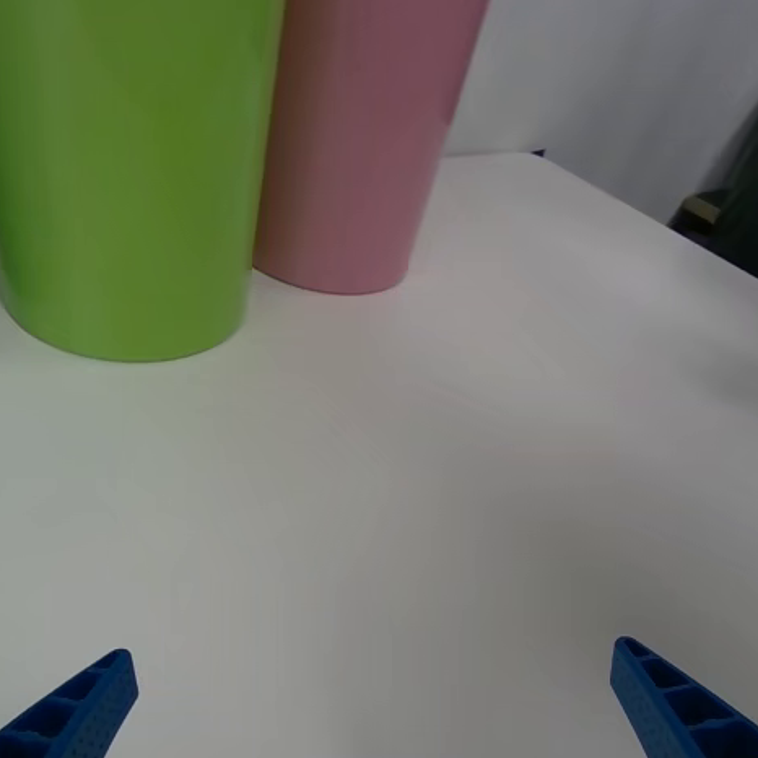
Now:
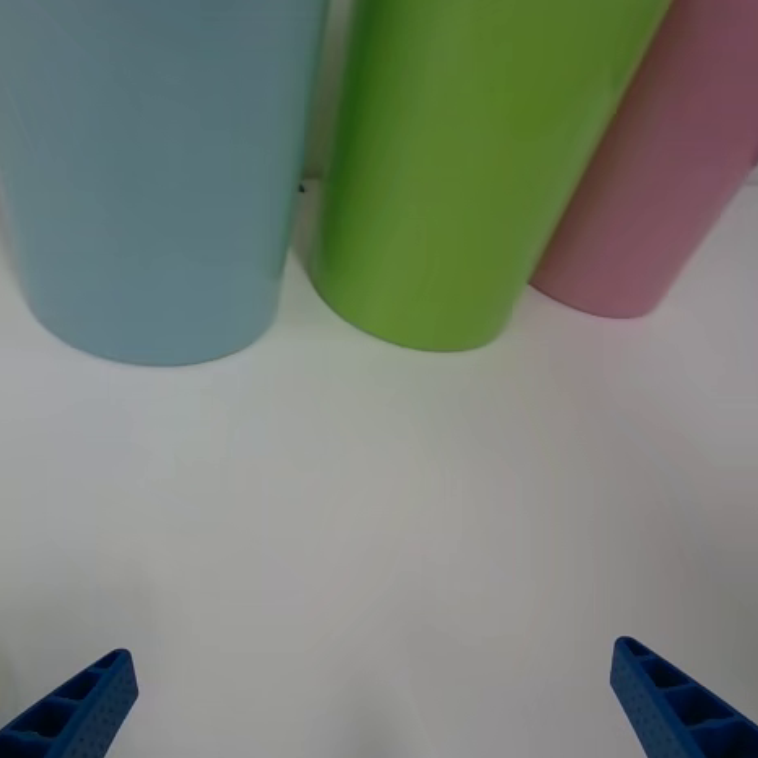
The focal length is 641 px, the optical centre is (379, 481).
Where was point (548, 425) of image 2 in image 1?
[293, 415]
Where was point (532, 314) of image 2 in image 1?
[271, 306]
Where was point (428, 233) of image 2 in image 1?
[99, 233]
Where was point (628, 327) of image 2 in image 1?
[375, 303]
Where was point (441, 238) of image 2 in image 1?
[115, 236]
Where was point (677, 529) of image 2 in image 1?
[435, 493]
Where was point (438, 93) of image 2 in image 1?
[46, 71]
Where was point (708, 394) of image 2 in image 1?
[460, 354]
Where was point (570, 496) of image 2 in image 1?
[319, 485]
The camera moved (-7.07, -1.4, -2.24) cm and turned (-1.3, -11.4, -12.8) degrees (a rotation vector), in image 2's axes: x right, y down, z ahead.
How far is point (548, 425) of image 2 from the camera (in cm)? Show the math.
In image 1: (293, 415)
Lens distortion: small
With the camera's turn undone = (293, 415) rotated by (1.3, 11.4, 12.8) degrees = (438, 397)
Shift in x = 438 - 548 = -110 px
Pixels from centre = 438 - 379 = 59 px
Depth = (focal length · move right - pixels from centre · move ahead) / shift = (641 · (-7.07) - 59 · (-2.24)) / (-110) = (-4531.87 - (-132.16)) / (-110) = -4399.71 / (-110) = 40.0 cm
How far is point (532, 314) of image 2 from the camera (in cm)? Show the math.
In image 1: (271, 306)
Lens distortion: small
With the camera's turn undone = (271, 306) rotated by (1.3, 11.4, 12.8) degrees = (441, 286)
Shift in x = 441 - 532 = -91 px
Pixels from centre = 441 - 379 = 62 px
Depth = (focal length · move right - pixels from centre · move ahead) / shift = (641 · (-7.07) - 62 · (-2.24)) / (-91) = (-4531.87 - (-138.88)) / (-91) = -4392.99 / (-91) = 48.3 cm
